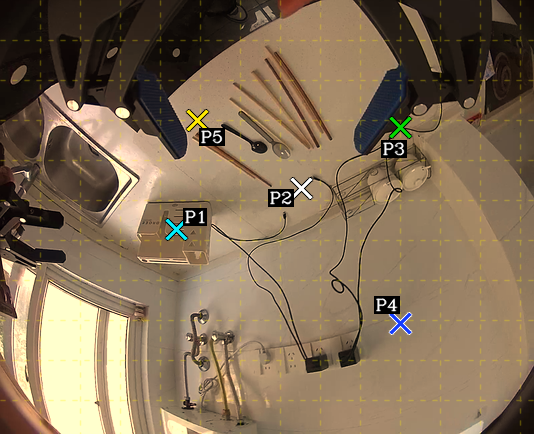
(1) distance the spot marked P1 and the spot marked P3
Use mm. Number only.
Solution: 672
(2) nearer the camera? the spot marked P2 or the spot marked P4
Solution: spot marked P4
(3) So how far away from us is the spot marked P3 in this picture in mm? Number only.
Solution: 446
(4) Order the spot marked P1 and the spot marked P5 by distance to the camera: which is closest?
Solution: spot marked P5
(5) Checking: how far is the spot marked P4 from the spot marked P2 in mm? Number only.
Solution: 469
